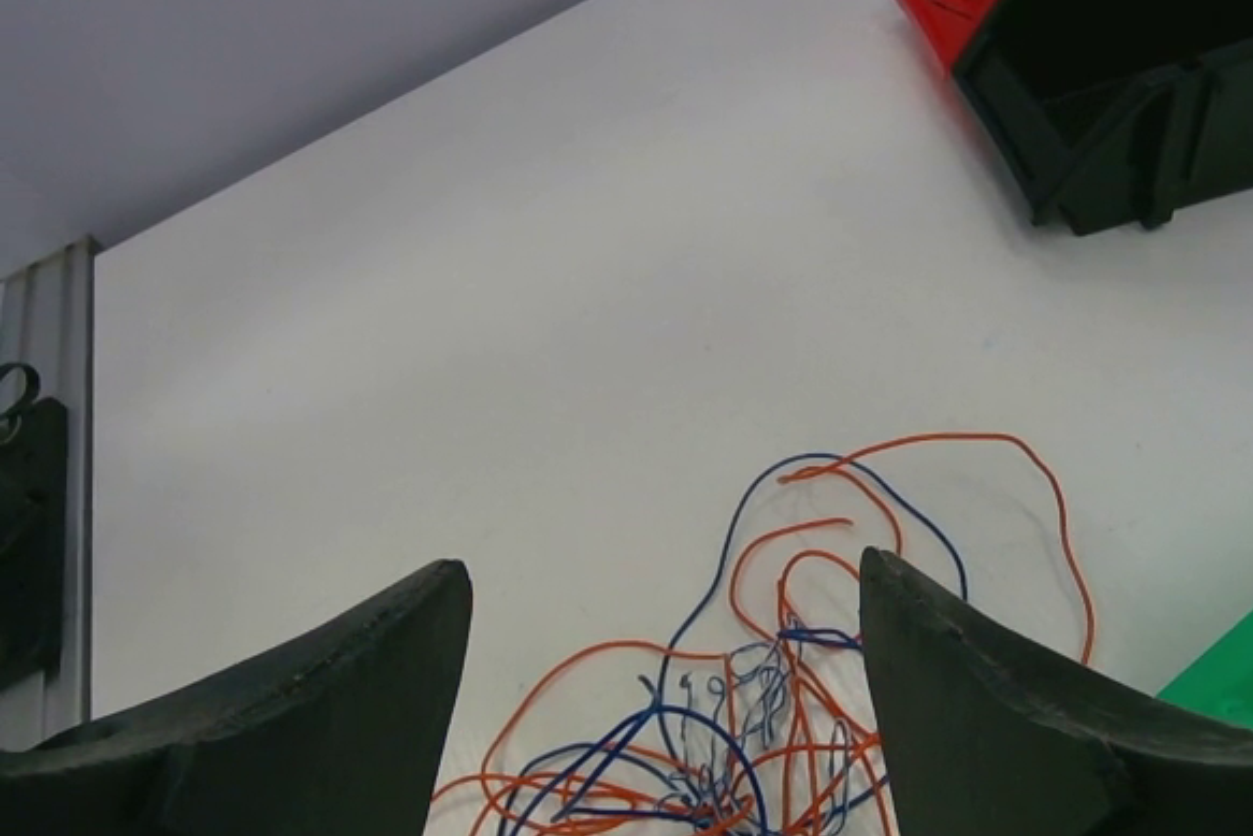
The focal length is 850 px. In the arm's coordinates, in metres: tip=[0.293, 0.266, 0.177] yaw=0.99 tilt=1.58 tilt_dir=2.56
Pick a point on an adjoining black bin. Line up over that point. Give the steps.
Adjoining black bin: pixel (1148, 80)
Where the gripper would land: (787, 831)
Offset right in the picture: about 0.166 m
Offset up in the picture: about 0.230 m
Picture right, in the arm's axes = (cos(yaw), sin(yaw)) = (cos(0.99), sin(0.99)) = (0.549, 0.836)
Picture up, in the arm's axes = (-sin(yaw), cos(yaw)) = (-0.836, 0.549)
Move = offset right * picture right + offset up * picture up = 0.166 * (0.549, 0.836) + 0.230 * (-0.836, 0.549) = (-0.101, 0.265) m
Target = tip + move = (0.293, 0.266) + (-0.101, 0.265) = (0.192, 0.531) m
Length of the move = sqrt((-0.101)^2 + 0.265^2) = 0.284 m
Already lined up (within 0.02 m)? 0.284 >= 0.02, so no
